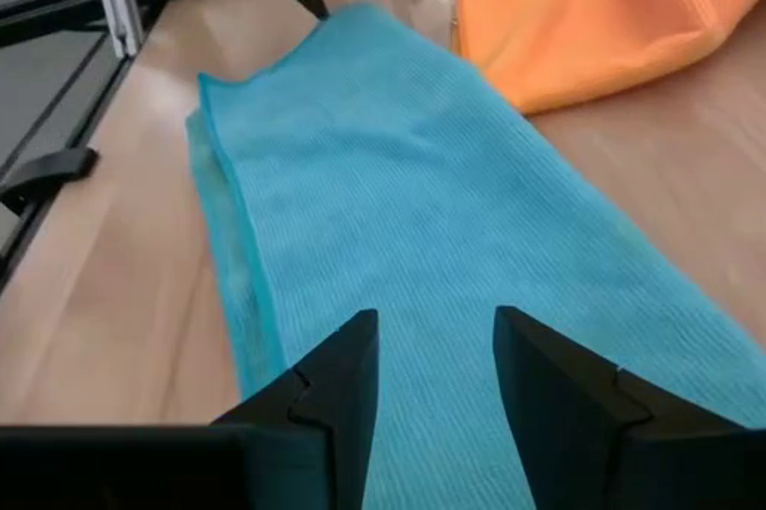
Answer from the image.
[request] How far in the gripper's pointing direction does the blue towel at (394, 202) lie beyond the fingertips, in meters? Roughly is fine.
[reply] Roughly 0.11 meters
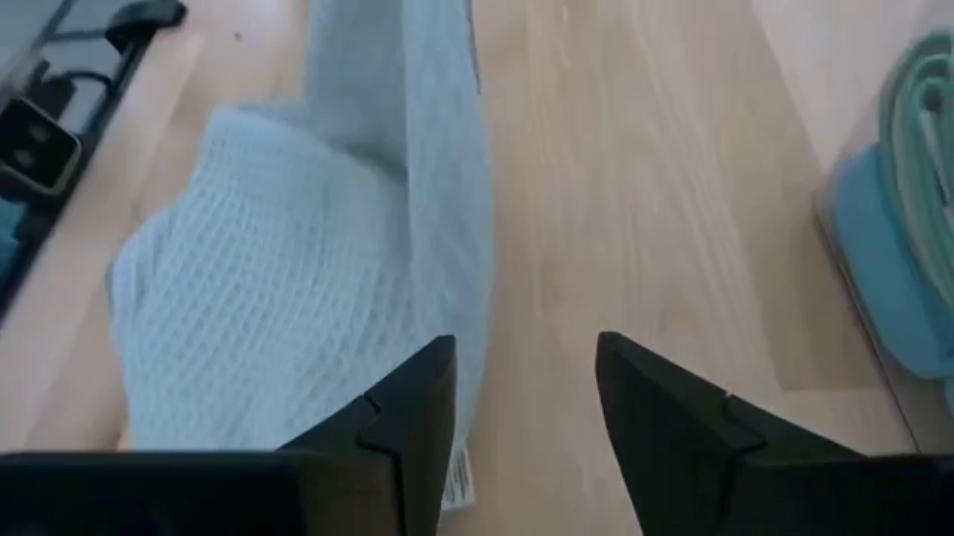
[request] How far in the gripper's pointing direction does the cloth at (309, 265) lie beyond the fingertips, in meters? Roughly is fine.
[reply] Roughly 0.12 meters
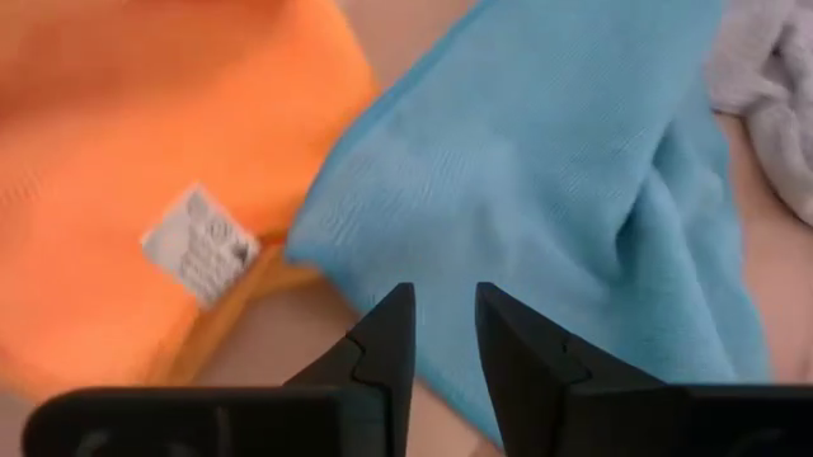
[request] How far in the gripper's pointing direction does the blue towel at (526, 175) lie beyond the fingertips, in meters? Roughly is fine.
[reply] Roughly 0.07 meters
